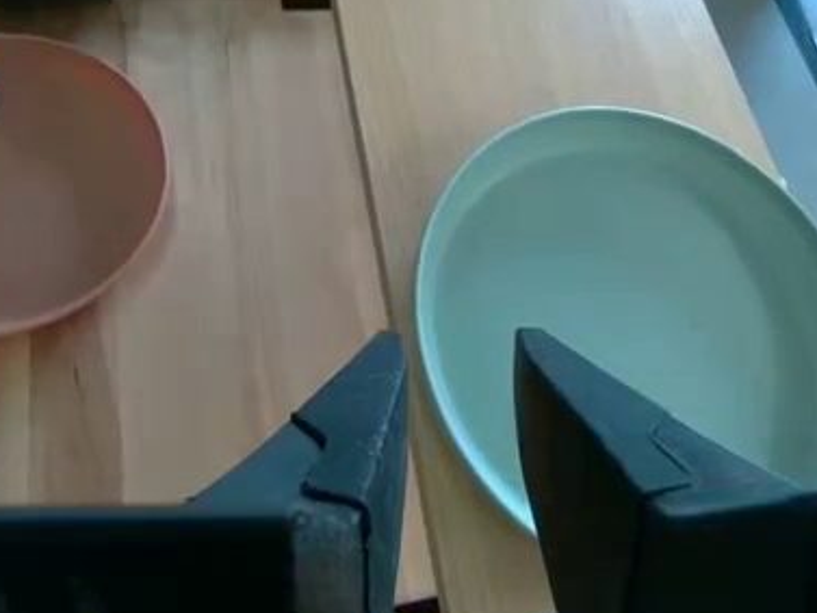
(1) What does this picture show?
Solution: A robot gripper's two dark fingers are over a wooden surface with a round, shallow dish on the right and another on the left.
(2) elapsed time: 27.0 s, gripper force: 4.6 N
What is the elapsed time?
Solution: 27.0 s
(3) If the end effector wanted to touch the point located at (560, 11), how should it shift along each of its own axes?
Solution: Right by 2.6 inches / up by 1.5 inches / forward by 10.4 inches.
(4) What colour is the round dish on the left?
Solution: Pinkish orange
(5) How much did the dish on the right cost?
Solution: Can't tell from the photo
